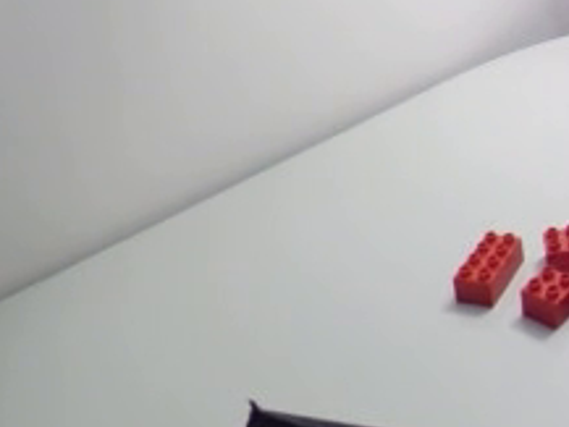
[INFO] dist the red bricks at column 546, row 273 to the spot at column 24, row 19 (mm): 636
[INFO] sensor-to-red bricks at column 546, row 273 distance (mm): 370
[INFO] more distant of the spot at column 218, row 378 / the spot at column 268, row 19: spot at column 268, row 19
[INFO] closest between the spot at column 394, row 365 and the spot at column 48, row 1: spot at column 394, row 365
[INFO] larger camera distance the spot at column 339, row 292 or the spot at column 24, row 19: spot at column 24, row 19
